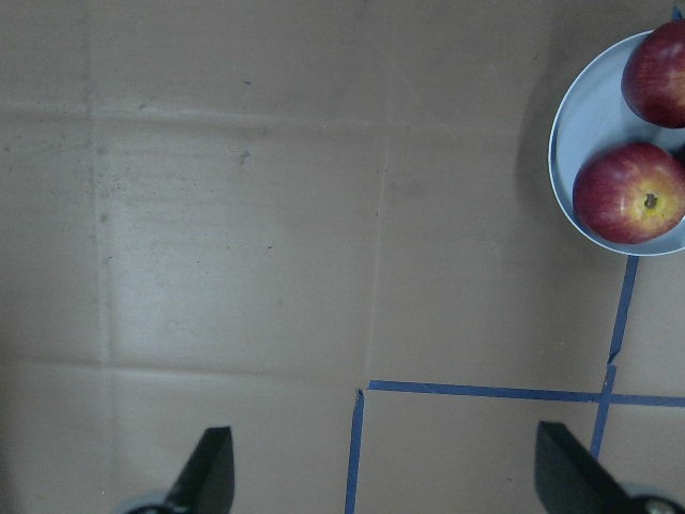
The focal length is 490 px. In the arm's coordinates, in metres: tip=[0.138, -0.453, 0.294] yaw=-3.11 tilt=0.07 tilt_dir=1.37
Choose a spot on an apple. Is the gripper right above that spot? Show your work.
Apple: at (628, 190)
Going straight down, the gripper lands at: (364, 268)
Error right in the image ≈ 0.194 m
Error up in the image ≈ 0.070 m
Image right, in the arm's axes = (cos(yaw), sin(yaw)) = (cos(-3.11), sin(-3.11)) = (-1.000, -0.032)
Image up, in the arm's axes = (-sin(yaw), cos(yaw)) = (0.032, -1.000)
Move = error right × image right + error up × image up = 0.194 × (-1.000, -0.032) + 0.070 × (0.032, -1.000) = (-0.192, -0.076) m
New position = tip + move = (0.138, -0.453) + (-0.192, -0.076) = (-0.054, -0.529) m
Length of the move = √((-0.192)² + (-0.076)²) = 0.206 m
Lined up (within 0.02 m)? 0.206 ≥ 0.02, so no
